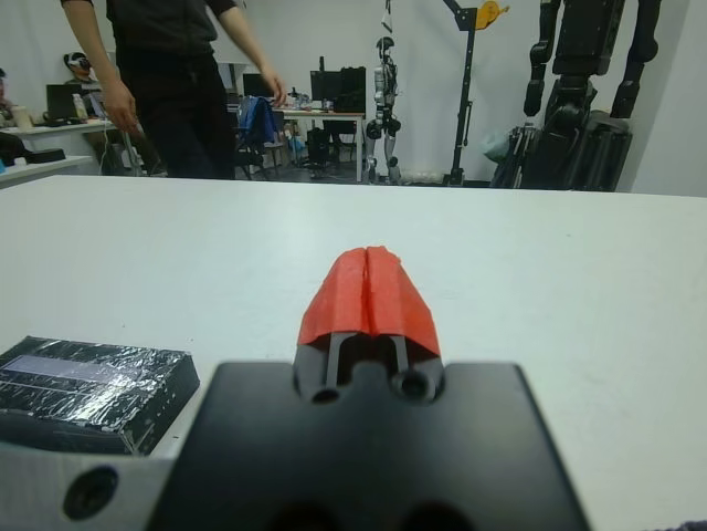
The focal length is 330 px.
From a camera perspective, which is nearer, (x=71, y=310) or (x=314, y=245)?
(x=71, y=310)

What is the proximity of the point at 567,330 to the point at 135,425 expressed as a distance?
0.27 meters

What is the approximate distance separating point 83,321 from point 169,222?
23.1 centimetres

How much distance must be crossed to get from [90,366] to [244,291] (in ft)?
0.42

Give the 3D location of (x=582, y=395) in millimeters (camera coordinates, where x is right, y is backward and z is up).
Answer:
(123, -185, -62)

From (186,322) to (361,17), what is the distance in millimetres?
3201

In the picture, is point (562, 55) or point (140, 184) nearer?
point (140, 184)

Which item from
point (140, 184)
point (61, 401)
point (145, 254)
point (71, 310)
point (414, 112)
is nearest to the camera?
point (61, 401)

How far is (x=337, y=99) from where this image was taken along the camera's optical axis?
2699mm

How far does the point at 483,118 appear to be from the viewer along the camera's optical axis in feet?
7.89

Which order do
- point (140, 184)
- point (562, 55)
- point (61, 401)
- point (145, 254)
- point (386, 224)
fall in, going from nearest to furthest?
point (61, 401) < point (145, 254) < point (386, 224) < point (140, 184) < point (562, 55)

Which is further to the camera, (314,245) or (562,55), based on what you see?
(562,55)

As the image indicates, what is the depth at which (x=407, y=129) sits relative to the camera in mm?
2581

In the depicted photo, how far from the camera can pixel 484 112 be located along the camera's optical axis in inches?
93.90

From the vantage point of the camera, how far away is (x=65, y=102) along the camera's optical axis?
5.947 feet

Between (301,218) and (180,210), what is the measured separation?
19.0 cm

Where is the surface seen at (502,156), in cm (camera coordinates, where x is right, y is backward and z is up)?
(91.7, -219.3, 86.4)

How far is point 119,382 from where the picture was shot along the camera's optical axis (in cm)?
16.6

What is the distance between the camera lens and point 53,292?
290 mm

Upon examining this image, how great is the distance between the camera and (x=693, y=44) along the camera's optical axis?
149.3 centimetres

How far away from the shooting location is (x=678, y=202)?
0.52m

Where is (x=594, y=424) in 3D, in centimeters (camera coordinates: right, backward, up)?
(11.8, -16.8, -7.1)

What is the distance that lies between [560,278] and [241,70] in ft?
12.34
